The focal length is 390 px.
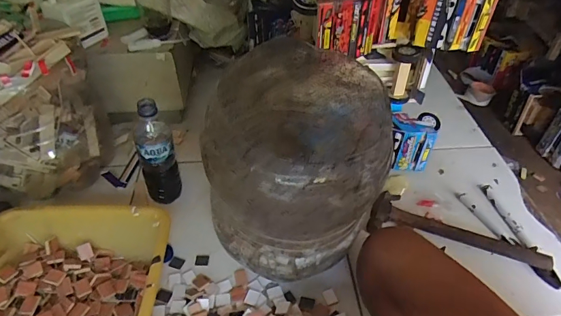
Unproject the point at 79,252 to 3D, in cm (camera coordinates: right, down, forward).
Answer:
(-31.1, 14.6, 60.6)

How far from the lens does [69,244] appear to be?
62.2cm

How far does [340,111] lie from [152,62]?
429 mm

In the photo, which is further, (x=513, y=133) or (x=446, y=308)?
(x=513, y=133)

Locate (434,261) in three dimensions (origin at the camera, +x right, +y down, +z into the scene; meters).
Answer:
(0.212, 0.143, 0.540)

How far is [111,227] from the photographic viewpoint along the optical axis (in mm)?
598

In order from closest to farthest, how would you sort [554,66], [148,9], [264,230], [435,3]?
1. [264,230]
2. [435,3]
3. [148,9]
4. [554,66]

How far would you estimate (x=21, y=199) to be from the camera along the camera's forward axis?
71.7 cm

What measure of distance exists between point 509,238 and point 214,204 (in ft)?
1.693

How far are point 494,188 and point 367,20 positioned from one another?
1.454ft

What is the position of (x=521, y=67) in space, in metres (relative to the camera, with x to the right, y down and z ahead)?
(0.761, -0.287, 1.237)

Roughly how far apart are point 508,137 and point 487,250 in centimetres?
59.7

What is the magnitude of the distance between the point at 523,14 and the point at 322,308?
1.212 metres

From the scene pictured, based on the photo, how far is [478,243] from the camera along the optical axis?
2.219ft

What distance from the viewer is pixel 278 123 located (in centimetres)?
68.4

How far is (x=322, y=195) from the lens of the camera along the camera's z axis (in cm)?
41.2

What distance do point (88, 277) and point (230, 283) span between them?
21.7cm

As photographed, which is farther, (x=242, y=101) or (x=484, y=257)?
(x=484, y=257)

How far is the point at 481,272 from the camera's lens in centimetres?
65.6

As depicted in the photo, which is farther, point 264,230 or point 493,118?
point 493,118

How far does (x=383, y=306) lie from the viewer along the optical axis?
51.9cm

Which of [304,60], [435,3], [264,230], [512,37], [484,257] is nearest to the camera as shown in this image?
[264,230]

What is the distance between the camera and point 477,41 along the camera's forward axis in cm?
63.3
